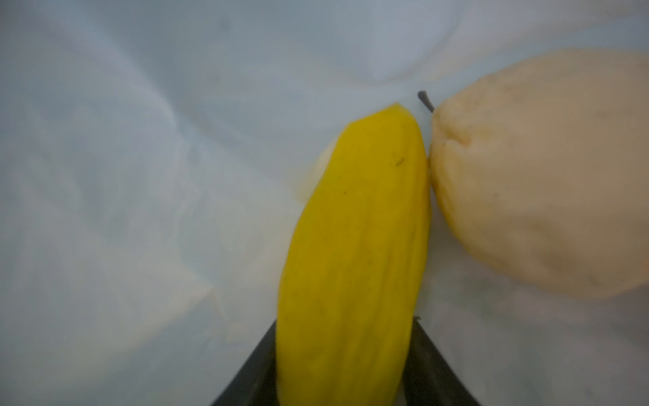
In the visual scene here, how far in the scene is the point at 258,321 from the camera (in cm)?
11.8

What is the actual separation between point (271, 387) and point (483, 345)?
0.08 metres

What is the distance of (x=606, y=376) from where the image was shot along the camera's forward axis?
0.241 ft

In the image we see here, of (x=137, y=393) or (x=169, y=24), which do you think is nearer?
(x=137, y=393)

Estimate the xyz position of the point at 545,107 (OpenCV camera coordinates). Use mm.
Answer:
(58, -24, 65)

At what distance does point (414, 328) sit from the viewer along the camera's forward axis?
0.08 m

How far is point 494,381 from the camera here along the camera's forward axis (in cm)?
8.1

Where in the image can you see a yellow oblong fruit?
(354, 246)

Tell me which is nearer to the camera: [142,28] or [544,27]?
[544,27]

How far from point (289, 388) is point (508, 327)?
8.2 cm

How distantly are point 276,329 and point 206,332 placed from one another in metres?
0.08

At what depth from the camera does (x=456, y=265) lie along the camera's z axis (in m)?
0.10

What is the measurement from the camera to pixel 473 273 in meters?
0.10

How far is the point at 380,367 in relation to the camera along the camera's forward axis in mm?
70

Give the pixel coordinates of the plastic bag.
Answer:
[140,140]

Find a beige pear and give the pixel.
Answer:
(541, 183)

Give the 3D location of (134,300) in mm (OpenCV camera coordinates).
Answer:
(-137, 65, 149)

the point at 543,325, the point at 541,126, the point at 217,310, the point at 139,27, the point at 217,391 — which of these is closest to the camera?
the point at 541,126

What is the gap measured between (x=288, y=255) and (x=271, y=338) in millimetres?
25

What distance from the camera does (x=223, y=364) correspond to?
11.3cm
